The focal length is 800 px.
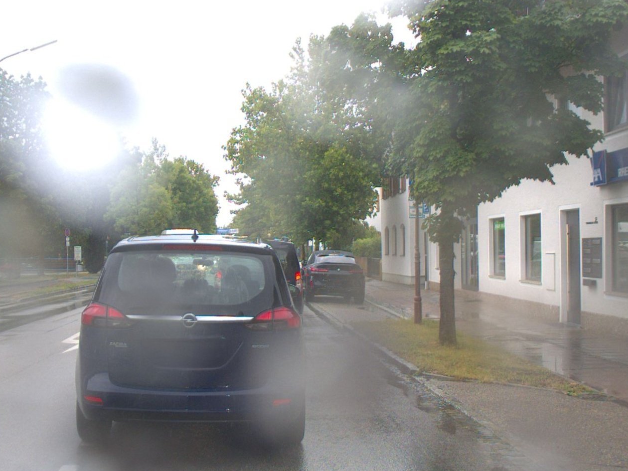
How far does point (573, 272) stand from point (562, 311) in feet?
2.79

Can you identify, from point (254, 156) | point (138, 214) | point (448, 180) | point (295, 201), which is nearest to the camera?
point (448, 180)

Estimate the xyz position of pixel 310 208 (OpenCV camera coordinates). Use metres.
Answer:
(-0.17, -1.17, 36.62)

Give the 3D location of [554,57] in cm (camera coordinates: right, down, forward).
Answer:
(352, -249, 1211)

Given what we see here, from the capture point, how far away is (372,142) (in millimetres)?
39293

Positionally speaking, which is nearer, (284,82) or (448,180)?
(448,180)

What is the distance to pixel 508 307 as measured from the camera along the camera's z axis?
72.4 ft

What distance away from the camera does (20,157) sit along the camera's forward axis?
38804 millimetres

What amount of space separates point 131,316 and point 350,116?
36985mm

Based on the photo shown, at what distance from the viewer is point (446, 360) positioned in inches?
432

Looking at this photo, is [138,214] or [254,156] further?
[138,214]

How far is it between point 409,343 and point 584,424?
5.67 meters

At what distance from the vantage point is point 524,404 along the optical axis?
27.2 ft

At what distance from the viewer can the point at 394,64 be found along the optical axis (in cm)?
1257

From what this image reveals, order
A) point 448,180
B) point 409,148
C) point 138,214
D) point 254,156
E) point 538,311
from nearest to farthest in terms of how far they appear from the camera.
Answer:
1. point 448,180
2. point 409,148
3. point 538,311
4. point 254,156
5. point 138,214

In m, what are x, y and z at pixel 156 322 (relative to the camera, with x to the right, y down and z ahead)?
(-1.11, 0.59, 5.62)

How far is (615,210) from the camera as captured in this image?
15.9 meters

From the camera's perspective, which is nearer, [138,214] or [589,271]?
[589,271]

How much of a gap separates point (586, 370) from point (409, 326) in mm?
5821

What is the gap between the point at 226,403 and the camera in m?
5.58

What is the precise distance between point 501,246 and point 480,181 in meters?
12.4

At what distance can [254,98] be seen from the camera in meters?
42.1

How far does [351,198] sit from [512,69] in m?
25.6
